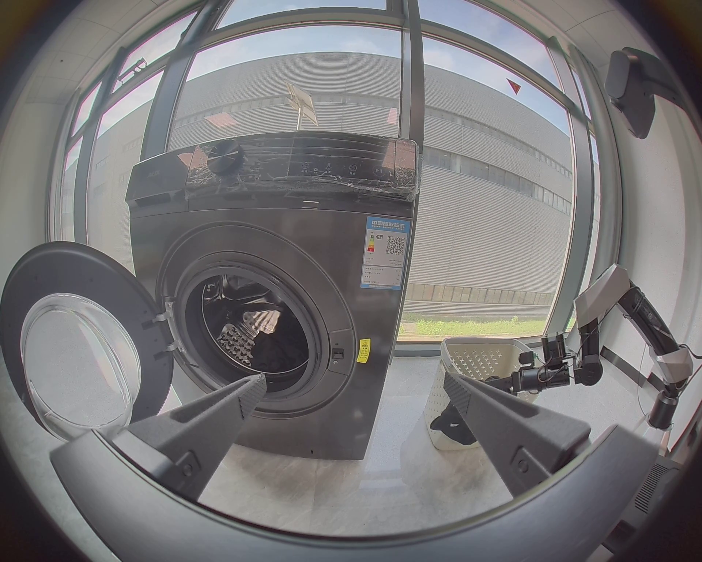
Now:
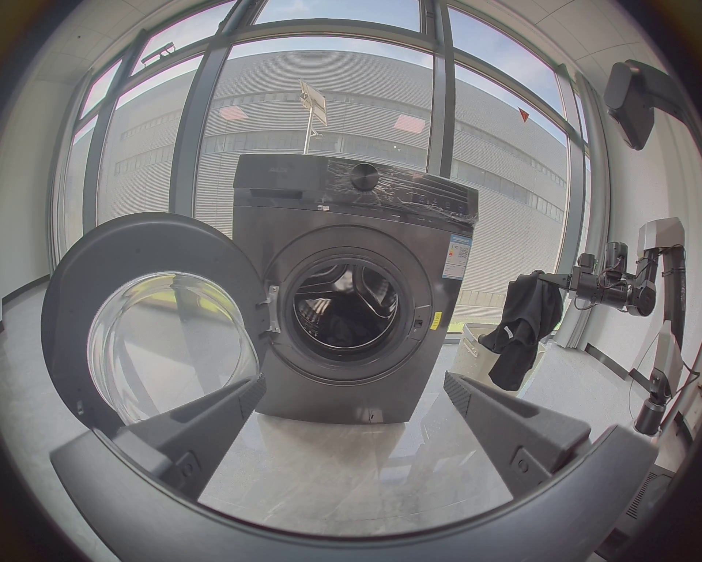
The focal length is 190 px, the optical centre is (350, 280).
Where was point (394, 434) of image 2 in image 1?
[343, 472]
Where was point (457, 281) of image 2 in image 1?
[390, 291]
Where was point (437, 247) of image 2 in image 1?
[344, 240]
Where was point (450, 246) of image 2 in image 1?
[368, 236]
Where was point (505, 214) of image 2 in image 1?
[499, 200]
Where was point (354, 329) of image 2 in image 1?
[285, 349]
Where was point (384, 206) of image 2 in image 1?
[252, 189]
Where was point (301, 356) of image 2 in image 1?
[212, 380]
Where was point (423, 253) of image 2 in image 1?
[323, 251]
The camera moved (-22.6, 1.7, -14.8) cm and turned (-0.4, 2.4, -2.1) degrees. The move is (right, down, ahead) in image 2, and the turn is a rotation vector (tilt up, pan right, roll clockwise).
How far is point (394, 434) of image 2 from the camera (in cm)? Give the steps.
Match in image 1: (343, 472)
Lens distortion: too large to triangulate
Estimated depth ≈ 58.3 cm
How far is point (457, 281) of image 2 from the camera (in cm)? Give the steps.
Match in image 1: (390, 291)
Lens distortion: too large to triangulate
Estimated depth ≈ 45.9 cm
